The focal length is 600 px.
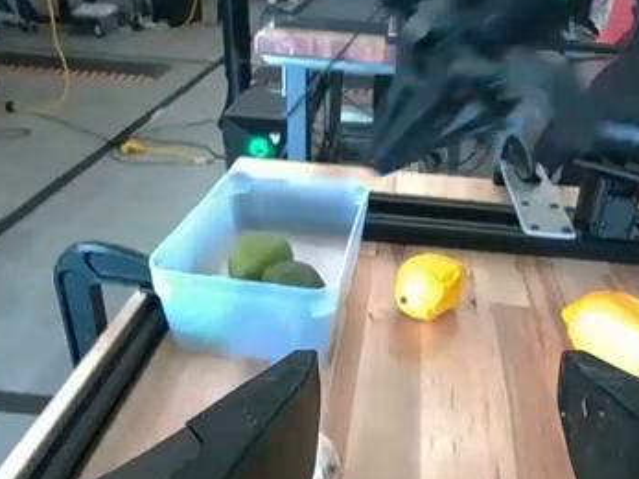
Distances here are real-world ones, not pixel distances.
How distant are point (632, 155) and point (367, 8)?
61.50 inches

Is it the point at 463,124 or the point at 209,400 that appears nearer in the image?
the point at 463,124

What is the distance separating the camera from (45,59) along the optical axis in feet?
14.910

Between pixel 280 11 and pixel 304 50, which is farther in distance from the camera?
pixel 280 11

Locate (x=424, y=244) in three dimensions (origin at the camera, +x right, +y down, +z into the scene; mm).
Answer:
(101, 5, 562)

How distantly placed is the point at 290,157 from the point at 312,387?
160.4 centimetres

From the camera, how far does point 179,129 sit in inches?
135.55

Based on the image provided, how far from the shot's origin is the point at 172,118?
3.593m

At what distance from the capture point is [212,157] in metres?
3.101

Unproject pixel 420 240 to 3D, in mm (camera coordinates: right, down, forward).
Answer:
(97, 1, 562)

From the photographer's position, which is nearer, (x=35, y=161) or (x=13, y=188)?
(x=13, y=188)

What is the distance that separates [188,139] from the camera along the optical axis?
3.301m

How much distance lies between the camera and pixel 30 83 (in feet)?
13.367

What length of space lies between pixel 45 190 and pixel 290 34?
5.418 ft

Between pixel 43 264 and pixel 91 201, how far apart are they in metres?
0.506

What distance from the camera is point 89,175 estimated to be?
286.9 centimetres

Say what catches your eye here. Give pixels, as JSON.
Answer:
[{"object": "clear-whitish rectangular plastic basket", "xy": [262, 262]}]

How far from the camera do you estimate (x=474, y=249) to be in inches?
21.91
